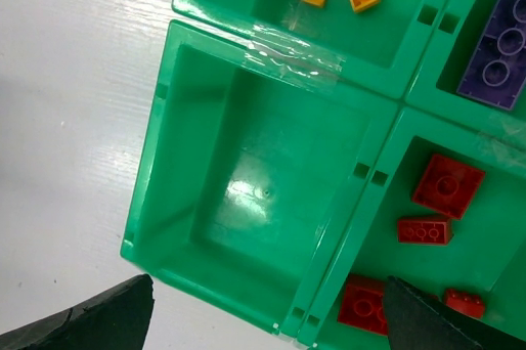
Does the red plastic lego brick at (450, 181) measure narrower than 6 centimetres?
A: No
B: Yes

B

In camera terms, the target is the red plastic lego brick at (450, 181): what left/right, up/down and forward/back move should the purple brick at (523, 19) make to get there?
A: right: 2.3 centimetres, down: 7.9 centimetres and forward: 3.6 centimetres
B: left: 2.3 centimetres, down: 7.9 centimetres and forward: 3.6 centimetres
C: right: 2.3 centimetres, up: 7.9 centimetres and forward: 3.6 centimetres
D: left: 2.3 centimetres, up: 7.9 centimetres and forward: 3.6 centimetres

B

